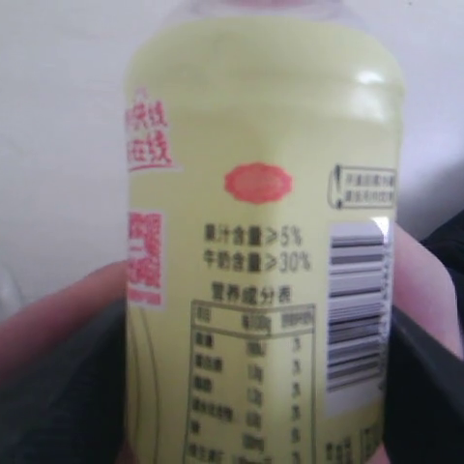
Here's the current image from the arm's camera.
Input: The gripper tips — how far from the yellow-labelled bottle seen at 262,242? Don't use digits.
Output: Five centimetres
